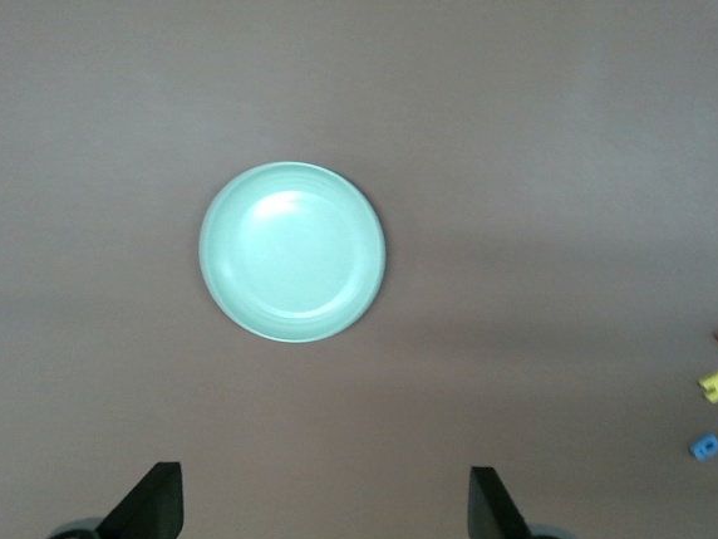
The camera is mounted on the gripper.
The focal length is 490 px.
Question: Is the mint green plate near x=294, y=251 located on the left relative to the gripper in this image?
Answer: yes

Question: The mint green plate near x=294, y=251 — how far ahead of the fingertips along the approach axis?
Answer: 0.401 metres

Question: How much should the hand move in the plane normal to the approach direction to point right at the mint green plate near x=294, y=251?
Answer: left by 0.063 metres, up by 0.090 metres

